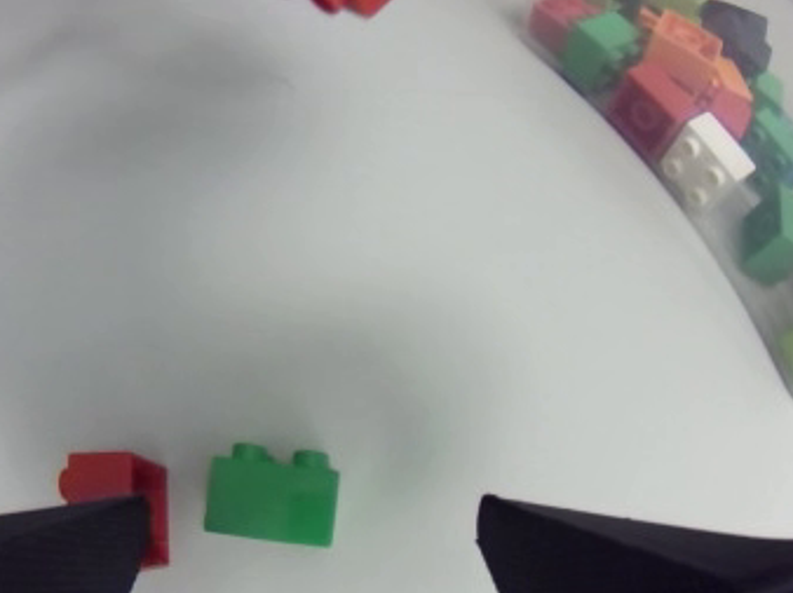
**Question:** Between saying the loose red brick near (113, 479) is on the photo's right and saying it is on the photo's left, which is accurate, the second or the first?
**Answer:** The second

**Question:** If the robot visits the green brick near (273, 493) first and then the loose red brick near (113, 479), which way does it travel between them, right or left?
**Answer:** Left

